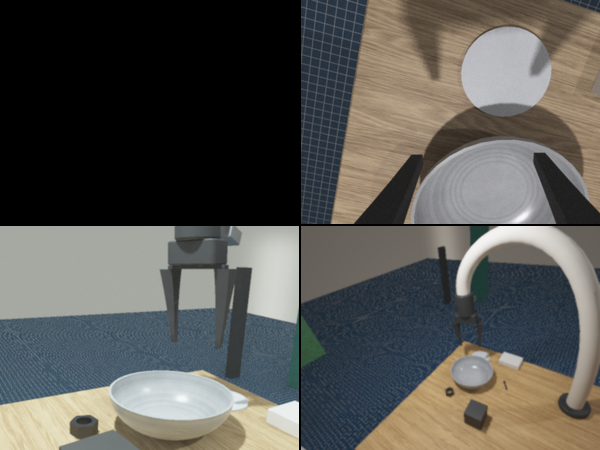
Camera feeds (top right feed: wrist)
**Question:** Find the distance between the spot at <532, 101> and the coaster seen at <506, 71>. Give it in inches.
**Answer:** 1.6 inches

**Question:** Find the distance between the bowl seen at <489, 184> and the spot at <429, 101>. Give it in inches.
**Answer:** 4.5 inches

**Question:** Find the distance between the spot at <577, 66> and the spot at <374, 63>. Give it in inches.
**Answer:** 7.6 inches

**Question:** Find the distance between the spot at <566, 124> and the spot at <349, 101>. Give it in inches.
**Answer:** 35.6 inches

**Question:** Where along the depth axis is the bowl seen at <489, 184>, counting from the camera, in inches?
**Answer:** 11.4 inches

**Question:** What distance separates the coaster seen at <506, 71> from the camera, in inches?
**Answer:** 9.8 inches

